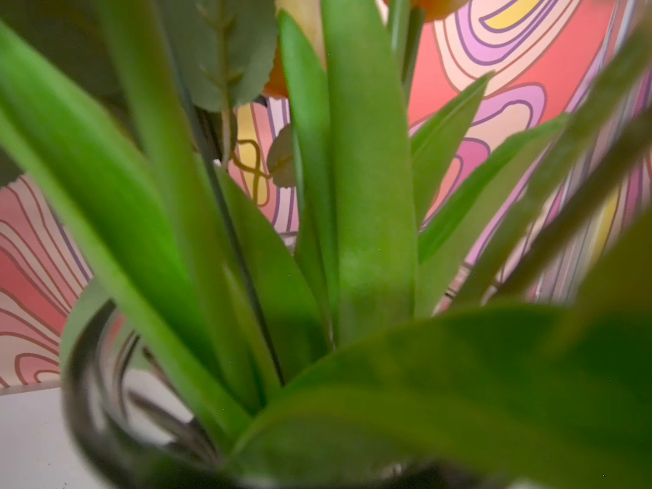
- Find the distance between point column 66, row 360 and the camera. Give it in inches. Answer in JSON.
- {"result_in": 3.3}
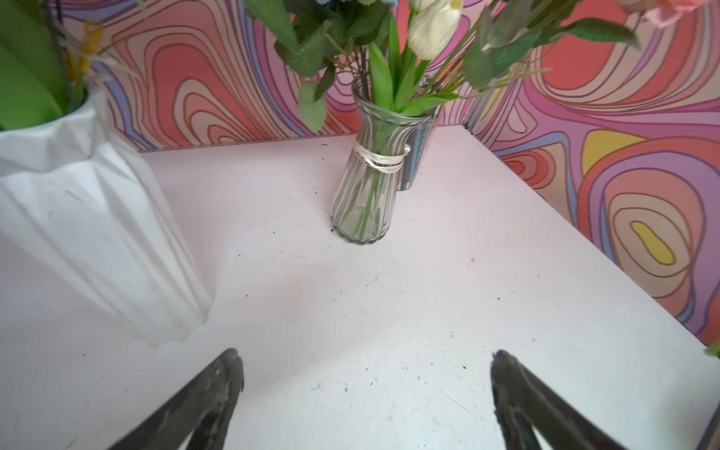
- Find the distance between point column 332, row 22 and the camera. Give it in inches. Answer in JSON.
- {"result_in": 7.5}
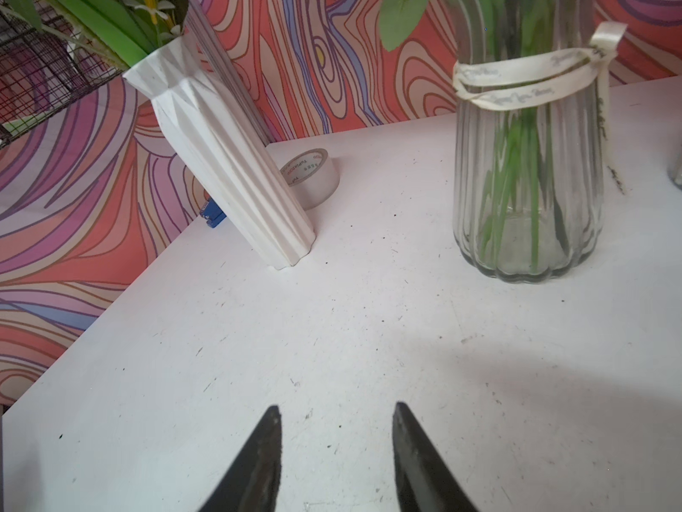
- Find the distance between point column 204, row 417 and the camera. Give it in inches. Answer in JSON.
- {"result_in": 11.2}
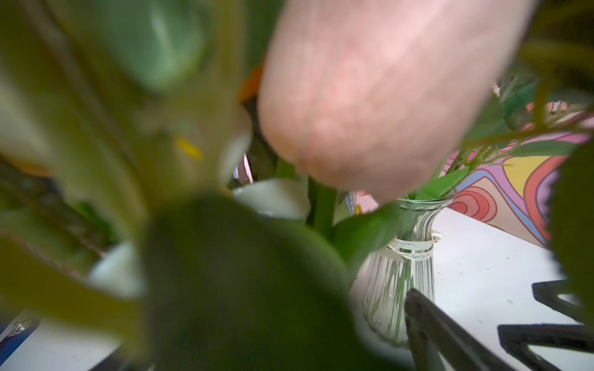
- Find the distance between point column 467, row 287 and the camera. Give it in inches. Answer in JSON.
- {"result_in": 14.4}
